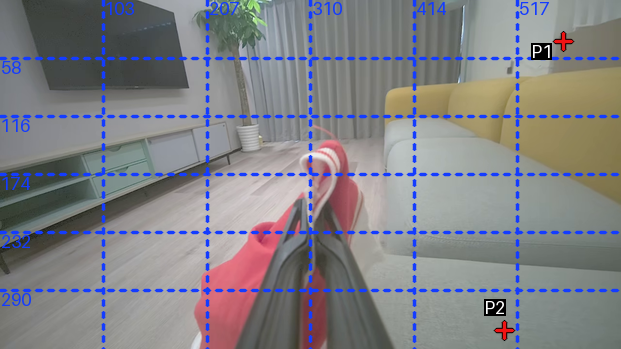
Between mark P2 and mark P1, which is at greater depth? mark P1
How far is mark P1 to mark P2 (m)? 1.81
